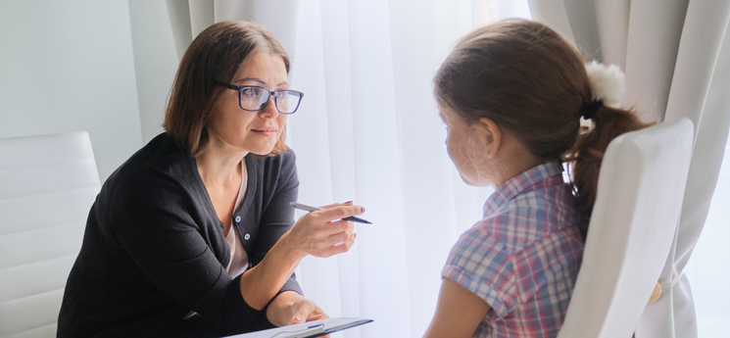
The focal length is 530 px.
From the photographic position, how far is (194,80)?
121 centimetres

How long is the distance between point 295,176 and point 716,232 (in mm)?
1060

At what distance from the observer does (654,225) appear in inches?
25.0

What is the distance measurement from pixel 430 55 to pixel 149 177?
82cm

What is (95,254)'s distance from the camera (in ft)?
4.02

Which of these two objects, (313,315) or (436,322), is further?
(313,315)

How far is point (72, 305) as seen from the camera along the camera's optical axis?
4.07ft

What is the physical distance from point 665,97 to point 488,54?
1.73 ft

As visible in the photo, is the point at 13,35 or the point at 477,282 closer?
the point at 477,282

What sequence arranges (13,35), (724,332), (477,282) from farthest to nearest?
(13,35), (724,332), (477,282)

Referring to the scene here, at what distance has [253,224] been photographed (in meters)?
1.40

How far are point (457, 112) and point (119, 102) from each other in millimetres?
2065

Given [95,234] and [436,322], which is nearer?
[436,322]

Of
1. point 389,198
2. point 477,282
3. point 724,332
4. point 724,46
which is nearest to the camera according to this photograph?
point 477,282

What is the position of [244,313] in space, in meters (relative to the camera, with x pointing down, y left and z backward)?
(0.32, 0.26, -1.17)

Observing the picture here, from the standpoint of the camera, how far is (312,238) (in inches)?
43.2

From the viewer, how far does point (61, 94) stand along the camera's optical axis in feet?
7.50

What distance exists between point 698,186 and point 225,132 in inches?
40.1

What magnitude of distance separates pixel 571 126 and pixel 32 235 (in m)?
1.36

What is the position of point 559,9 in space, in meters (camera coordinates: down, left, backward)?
(-0.35, -0.43, -1.18)

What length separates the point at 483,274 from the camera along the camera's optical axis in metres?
0.73

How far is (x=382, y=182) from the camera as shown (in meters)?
1.67

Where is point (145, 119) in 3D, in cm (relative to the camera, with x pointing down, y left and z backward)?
(-24, 105, -255)
